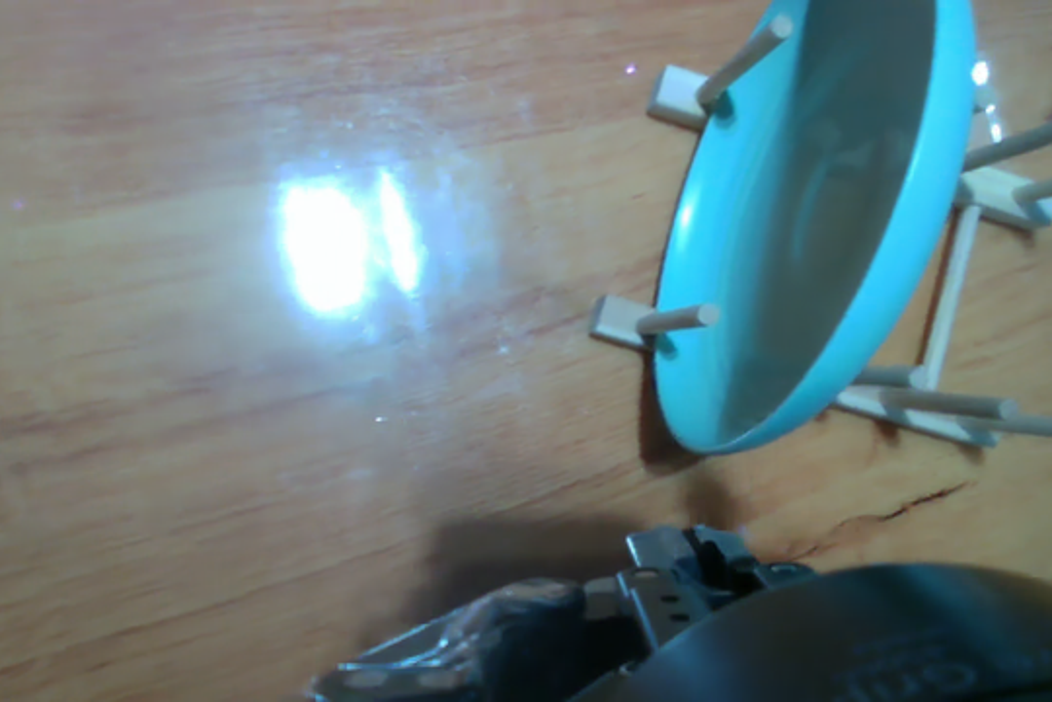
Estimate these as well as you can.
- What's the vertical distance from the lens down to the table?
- 422 mm
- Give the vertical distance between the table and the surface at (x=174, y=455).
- 0 mm
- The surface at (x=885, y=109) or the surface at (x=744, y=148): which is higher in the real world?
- the surface at (x=885, y=109)
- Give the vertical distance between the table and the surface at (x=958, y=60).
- 200 mm
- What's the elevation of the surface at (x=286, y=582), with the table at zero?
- 0 mm
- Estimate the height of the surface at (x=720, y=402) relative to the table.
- 61 mm
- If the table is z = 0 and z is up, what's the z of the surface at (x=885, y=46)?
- 115 mm
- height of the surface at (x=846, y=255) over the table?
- 115 mm
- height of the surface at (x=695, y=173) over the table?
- 16 mm
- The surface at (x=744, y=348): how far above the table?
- 60 mm
